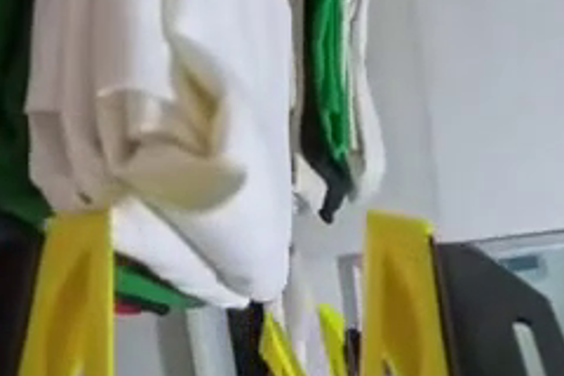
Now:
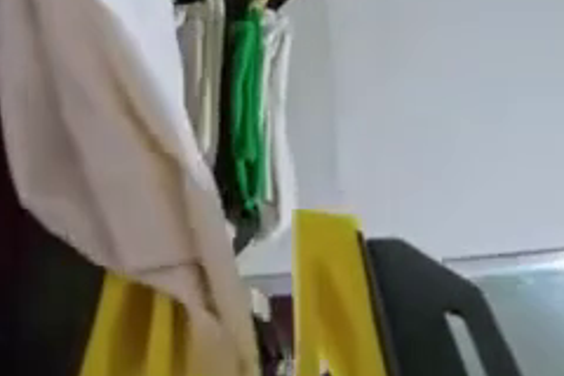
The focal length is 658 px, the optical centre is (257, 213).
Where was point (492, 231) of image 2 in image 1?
out of view
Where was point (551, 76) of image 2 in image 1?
out of view
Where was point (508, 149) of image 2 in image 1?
out of view
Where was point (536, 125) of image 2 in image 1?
out of view
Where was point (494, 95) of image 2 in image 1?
out of view
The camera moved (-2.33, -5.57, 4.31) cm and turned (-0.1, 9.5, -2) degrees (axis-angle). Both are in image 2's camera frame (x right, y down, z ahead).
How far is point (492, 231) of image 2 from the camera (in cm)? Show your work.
Same point in image 1: out of view, so can't triangulate
Estimated depth ≈ 161.9 cm
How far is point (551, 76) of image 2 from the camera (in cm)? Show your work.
Same point in image 1: out of view, so can't triangulate
Estimated depth ≈ 156.2 cm
